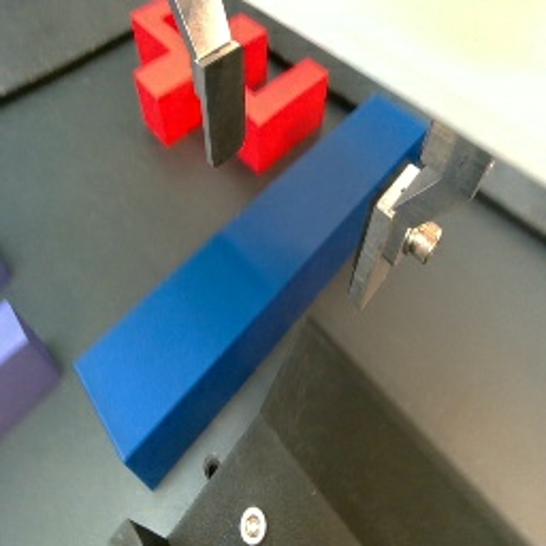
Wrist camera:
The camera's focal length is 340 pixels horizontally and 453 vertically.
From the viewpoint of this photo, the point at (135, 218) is 208 millimeters away.
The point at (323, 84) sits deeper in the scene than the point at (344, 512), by 105 millimeters.
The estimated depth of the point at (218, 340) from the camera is 130 millimeters.
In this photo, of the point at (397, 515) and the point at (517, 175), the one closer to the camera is the point at (397, 515).
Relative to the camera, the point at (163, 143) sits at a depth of 242 millimeters.
